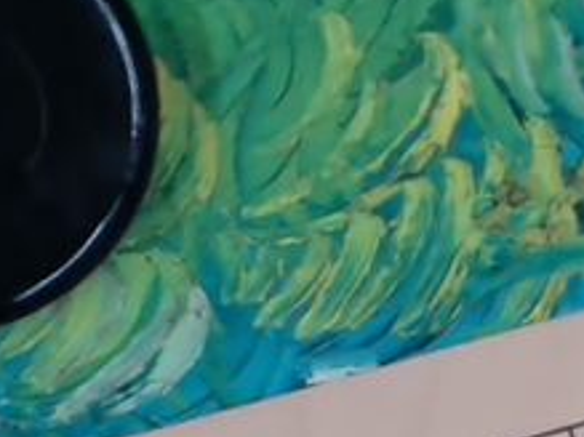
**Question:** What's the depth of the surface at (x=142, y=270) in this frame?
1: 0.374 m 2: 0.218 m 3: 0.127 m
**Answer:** 1

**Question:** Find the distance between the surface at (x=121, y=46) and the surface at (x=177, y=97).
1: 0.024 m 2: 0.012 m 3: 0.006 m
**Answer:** 1

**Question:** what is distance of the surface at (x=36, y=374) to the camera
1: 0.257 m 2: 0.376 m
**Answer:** 2

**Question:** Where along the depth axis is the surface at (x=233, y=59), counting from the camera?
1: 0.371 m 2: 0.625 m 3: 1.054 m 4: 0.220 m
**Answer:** 1

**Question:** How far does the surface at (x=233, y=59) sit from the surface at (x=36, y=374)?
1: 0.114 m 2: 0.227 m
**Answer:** 1

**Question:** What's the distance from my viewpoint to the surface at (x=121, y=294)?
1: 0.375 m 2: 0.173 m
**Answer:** 1

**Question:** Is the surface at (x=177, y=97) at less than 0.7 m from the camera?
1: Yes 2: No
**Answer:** 1

